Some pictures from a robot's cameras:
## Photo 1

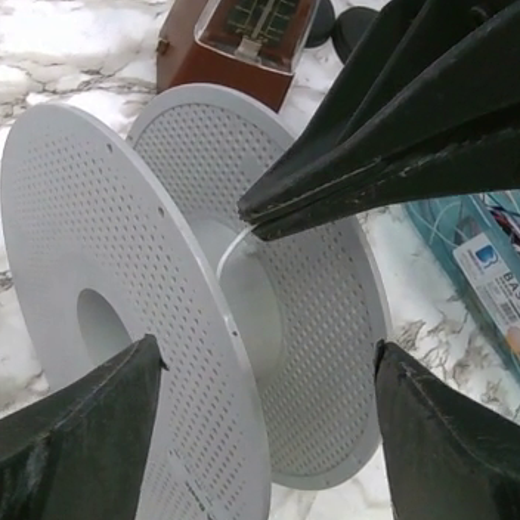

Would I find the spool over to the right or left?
left
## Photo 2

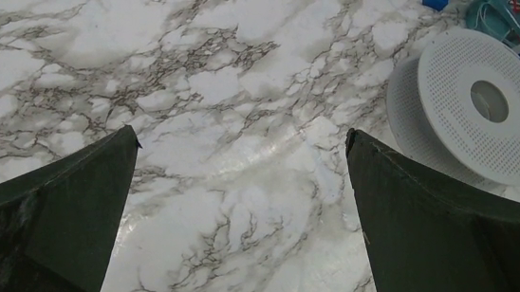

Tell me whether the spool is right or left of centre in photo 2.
right
